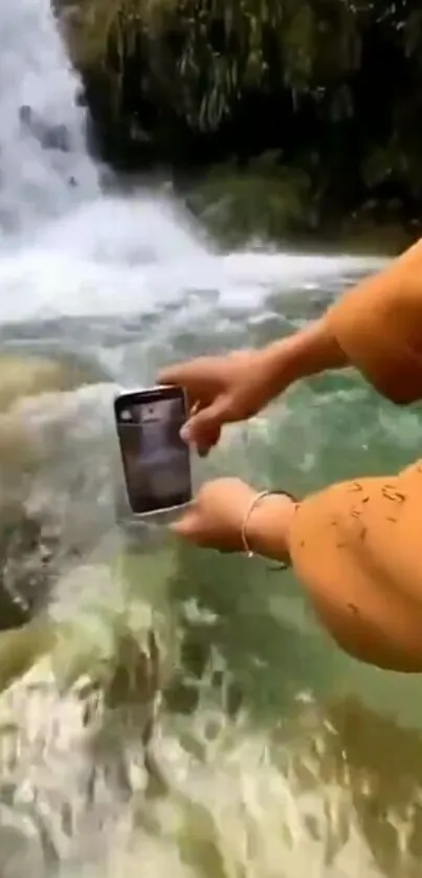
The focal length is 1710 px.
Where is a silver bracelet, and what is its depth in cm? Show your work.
Location: (249, 513)
Edge pixels: (252, 556), (267, 490)
Size in the image = √((267 - 252)² + (556 - 490)²) = 68 px
Physical size ≈ 6.5 cm
Depth = focal length · physical size / size in the image = 1710 · 6.5 / 68 = 163.5 cm
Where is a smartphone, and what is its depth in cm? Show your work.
Location: (154, 448)
Edge pixels: (149, 389), (159, 511)
Size in the image = √((159 - 149)² + (511 - 389)²) = 122 px
Physical size ≈ 14.6 cm
Depth = focal length · physical size / size in the image = 1710 · 14.6 / 122 = 204.6 cm
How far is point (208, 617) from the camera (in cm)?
201.9
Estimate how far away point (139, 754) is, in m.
1.80
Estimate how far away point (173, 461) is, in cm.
204.0
